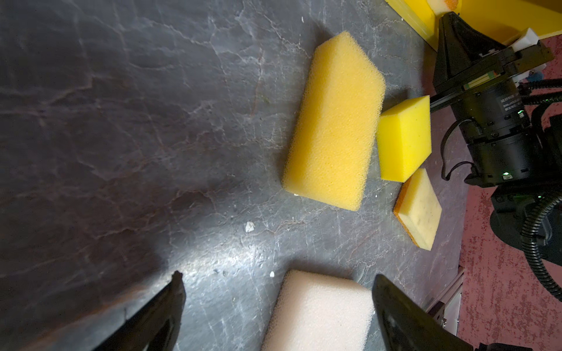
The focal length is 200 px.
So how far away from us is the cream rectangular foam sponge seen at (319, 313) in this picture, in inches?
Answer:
5.9
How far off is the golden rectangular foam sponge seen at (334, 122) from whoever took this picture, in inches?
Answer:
5.5
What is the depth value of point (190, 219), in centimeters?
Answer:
11.3
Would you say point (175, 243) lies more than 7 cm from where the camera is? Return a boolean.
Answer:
True
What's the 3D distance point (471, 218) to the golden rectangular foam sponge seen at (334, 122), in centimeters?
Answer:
67.5
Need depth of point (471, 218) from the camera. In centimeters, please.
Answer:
55.8
